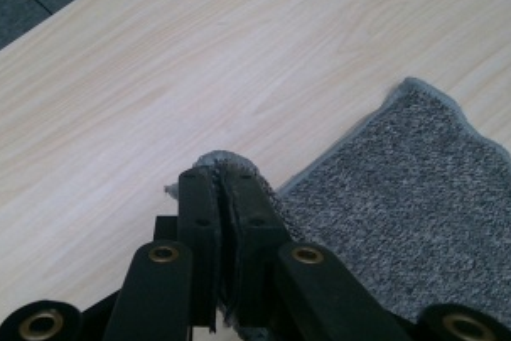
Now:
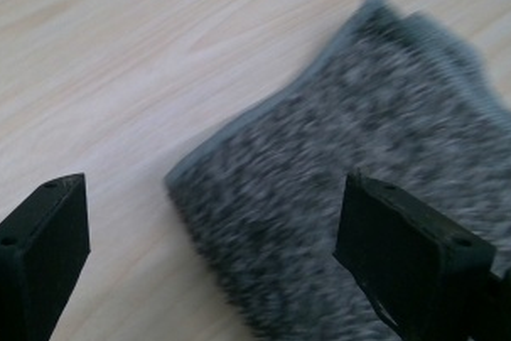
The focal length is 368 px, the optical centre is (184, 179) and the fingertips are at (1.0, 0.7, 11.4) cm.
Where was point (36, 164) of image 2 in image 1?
[160, 201]
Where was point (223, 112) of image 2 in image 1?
[283, 154]
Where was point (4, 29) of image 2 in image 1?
[124, 110]
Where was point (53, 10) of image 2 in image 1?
[156, 93]
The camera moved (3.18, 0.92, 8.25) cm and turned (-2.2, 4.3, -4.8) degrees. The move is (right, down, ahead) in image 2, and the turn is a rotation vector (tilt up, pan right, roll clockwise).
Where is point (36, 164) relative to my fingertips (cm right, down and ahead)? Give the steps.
Match in image 1: (160, 201)
Lens distortion: small
With the camera's turn undone = (160, 201) rotated by (2.2, -4.3, 4.8) degrees = (131, 184)
Parallax in x = 131 - 36 = 95 px
Pixels from centre = 131 - 184 = -53 px
Depth = (focal length * move right - pixels from centre * move ahead) / parallax = (368 * 3.18 - (-53) * 8.25) / 95 = (1170.24 - (-437.25)) / 95 = 1607.49 / 95 = 16.9 cm
Right of the camera = (x - centre x) * depth / focal length = (36 - 184) * 16.9 / 368 = -6.8 cm
Down from the camera = (y - centre y) * depth / focal length = (164 - 179) * 16.9 / 368 = -0.7 cm
From the fingertips = (right, down, depth) - fingertips = (-6.8, -0.7, 16.9) - (1.0, 0.7, 11.4) = (-7.8, -1.4, 5.5) cm
Would closing now pinch that exact spot? no
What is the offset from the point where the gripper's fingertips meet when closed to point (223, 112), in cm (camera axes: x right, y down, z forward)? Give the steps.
Match in image 1: (283, 154)
Lens distortion: small
With the camera's turn undone = (283, 154) rotated by (2.2, -4.3, 4.8) degrees = (256, 147)
Parallax in y = 147 - 112 = 35 px
Pixels from centre = 147 - 179 = -32 px
Depth = (focal length * move down - pixels from centre * move ahead) / parallax = (368 * 0.92 - (-32) * 8.25) / 35 = (338.56 - (-264)) / 35 = 602.56 / 35 = 17.2 cm
Right of the camera = (x - centre x) * depth / focal length = (223 - 184) * 17.2 / 368 = 1.8 cm
Down from the camera = (y - centre y) * depth / focal length = (112 - 179) * 17.2 / 368 = -3.1 cm
From the fingertips = (right, down, depth) - fingertips = (1.8, -3.1, 17.2) - (1.0, 0.7, 11.4) = (0.8, -3.8, 5.8) cm
Would closing now pinch that exact spot? no
